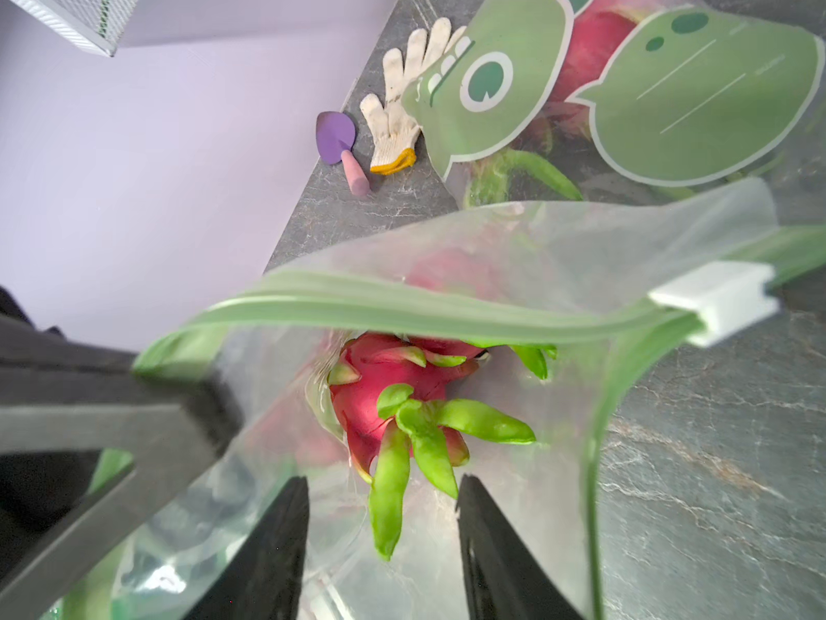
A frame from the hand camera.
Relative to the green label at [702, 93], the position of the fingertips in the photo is lower.
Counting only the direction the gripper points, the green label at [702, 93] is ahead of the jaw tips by 17.2 centimeters.
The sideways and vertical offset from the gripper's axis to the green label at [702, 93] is 18.8 centimeters right and 9.9 centimeters up.
